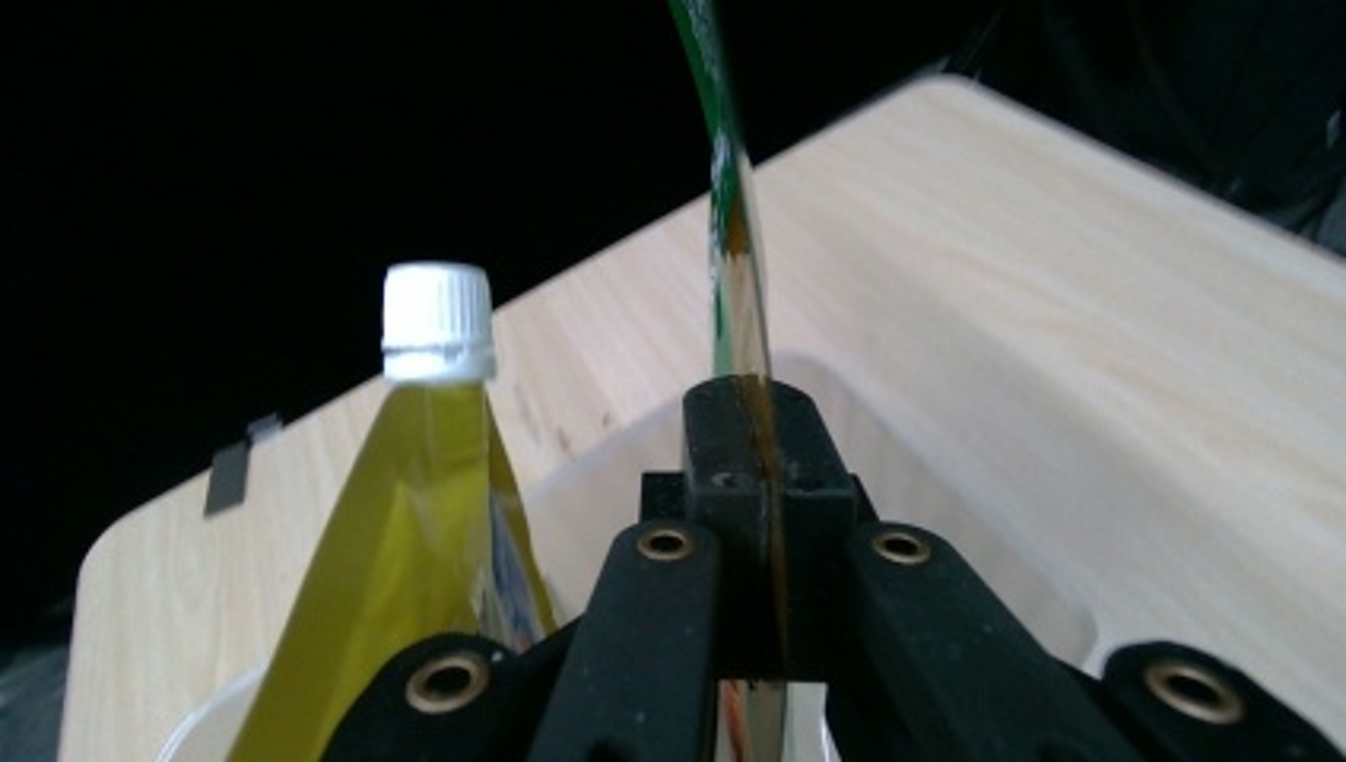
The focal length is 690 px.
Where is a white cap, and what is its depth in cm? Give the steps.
Pixel: (436, 322)
Edges: (438, 265), (438, 382)
Size in pixels = 382 - 265 = 117 px
Actual size ≈ 2.1 cm
Distance from the camera = focal length × actual size / size in pixels = 690 × 2.1 / 117 = 12.4 cm
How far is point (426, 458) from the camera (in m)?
0.089
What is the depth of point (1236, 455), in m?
0.265
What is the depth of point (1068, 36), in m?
1.128
